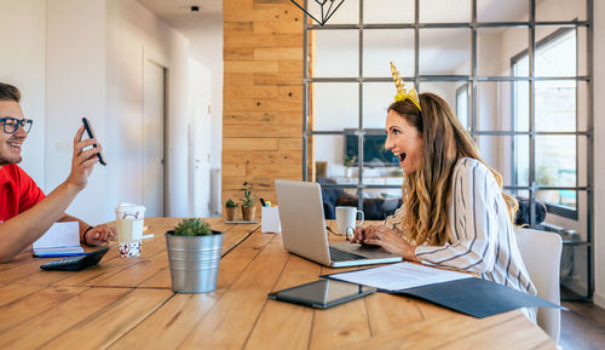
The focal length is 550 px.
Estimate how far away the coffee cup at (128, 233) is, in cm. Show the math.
Opposite edges: (130, 203), (130, 256)
True size ≈ 14.8 cm
Apparent size = 256 - 203 = 53 px
Depth = focal length * true size / apparent size = 550 * 14.8 / 53 = 153.6 cm
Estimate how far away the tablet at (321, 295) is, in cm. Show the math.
Opposite edges: (268, 296), (375, 290)
True size ≈ 21.4 cm
Apparent size = sqrt((375 - 268)^2 + (296 - 290)^2) = 107 px
Depth = focal length * true size / apparent size = 550 * 21.4 / 107 = 110.0 cm
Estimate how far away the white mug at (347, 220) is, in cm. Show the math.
Opposite edges: (348, 206), (348, 238)
True size ≈ 12.0 cm
Apparent size = 238 - 206 = 32 px
Depth = focal length * true size / apparent size = 550 * 12.0 / 32 = 206.2 cm
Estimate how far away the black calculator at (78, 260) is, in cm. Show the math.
Opposite edges: (40, 268), (109, 249)
True size ≈ 17.7 cm
Apparent size = sqrt((109 - 40)^2 + (268 - 249)^2) = 72 px
Depth = focal length * true size / apparent size = 550 * 17.7 / 72 = 135.2 cm
